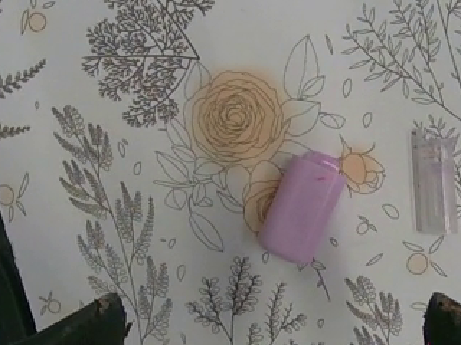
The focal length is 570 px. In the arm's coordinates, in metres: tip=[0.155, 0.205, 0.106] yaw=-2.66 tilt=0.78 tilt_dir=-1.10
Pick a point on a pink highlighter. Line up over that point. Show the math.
Pink highlighter: at (293, 233)
Spot straight below the gripper: (273, 261)
Gap right in the image ≈ 0.008 m
Gap up in the image ≈ 0.011 m
Image right, in the arm's axes = (cos(yaw), sin(yaw)) = (cos(-2.66), sin(-2.66)) = (-0.886, -0.463)
Image up, in the arm's axes = (-sin(yaw), cos(yaw)) = (0.463, -0.886)
Move = gap right · image right + gap up · image up = 0.008 · (-0.886, -0.463) + 0.011 · (0.463, -0.886) = (-0.002, -0.013) m
Target = tip + move = (0.155, 0.205) + (-0.002, -0.013) = (0.153, 0.192) m
Distance to move = √((-0.002)² + (-0.013)²) = 0.013 m
Lined up to begin with (within 0.02 m)? 0.013 < 0.02, so yes
